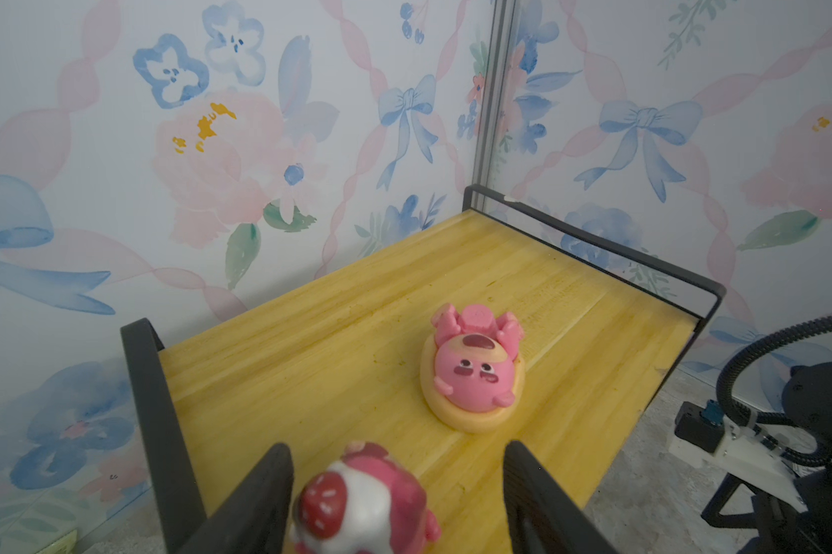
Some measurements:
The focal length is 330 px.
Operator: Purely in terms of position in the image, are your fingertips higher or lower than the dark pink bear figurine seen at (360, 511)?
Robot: Higher
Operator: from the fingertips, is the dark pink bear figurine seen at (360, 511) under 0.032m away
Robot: Yes
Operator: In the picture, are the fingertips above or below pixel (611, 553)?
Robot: Above
